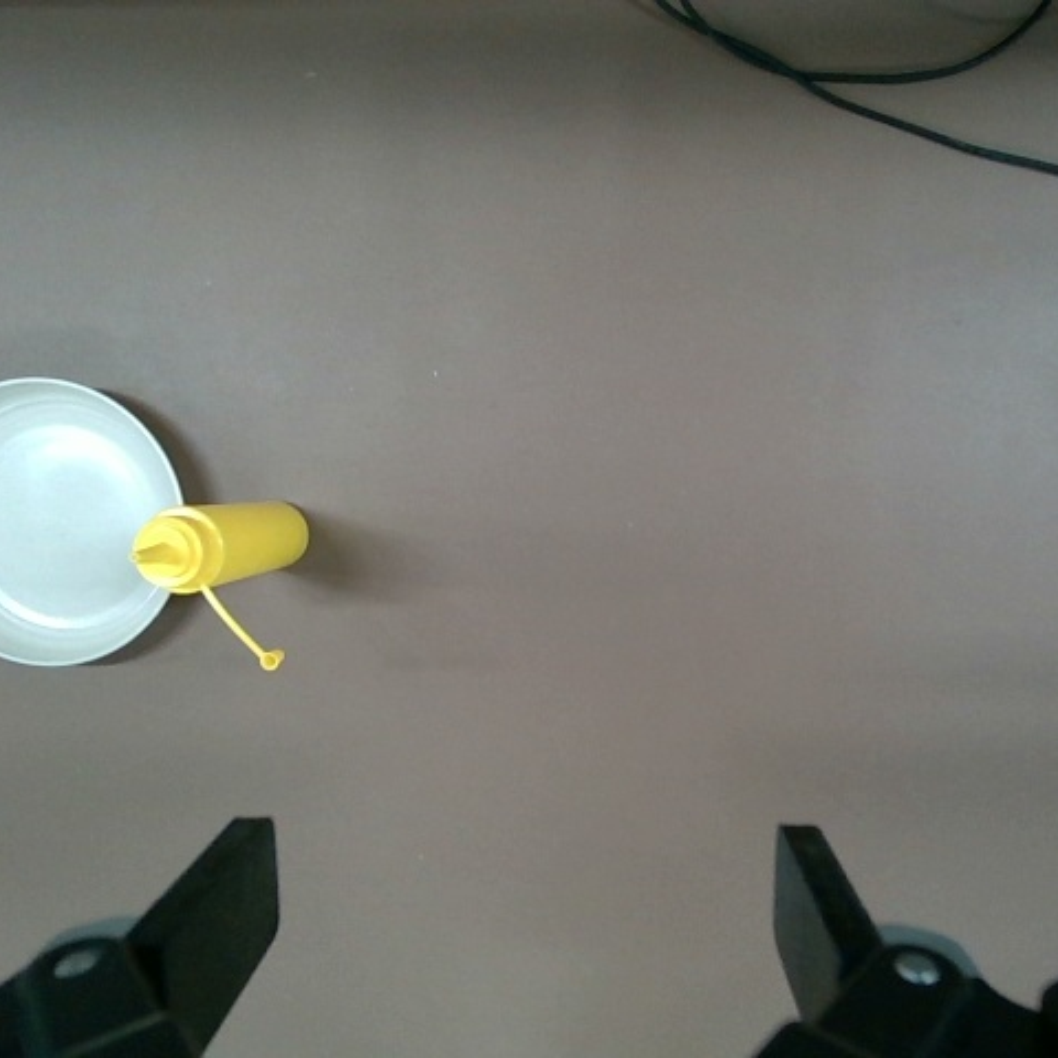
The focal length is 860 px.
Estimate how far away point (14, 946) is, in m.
0.629
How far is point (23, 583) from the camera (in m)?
0.599
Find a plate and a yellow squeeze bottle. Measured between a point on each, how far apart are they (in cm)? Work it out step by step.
Plate: pixel (34, 483), depth ≈ 59.4 cm
Yellow squeeze bottle: pixel (190, 549), depth ≈ 44.8 cm
Difference across the image ≈ 18.5 cm
Depth difference = 59.4 - 44.8 = 14.6 cm
Total distance = sqrt(difference across the image^2 + depth difference^2) = sqrt(18.5^2 + 14.6^2) = 23.6 cm
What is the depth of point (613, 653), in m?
0.597
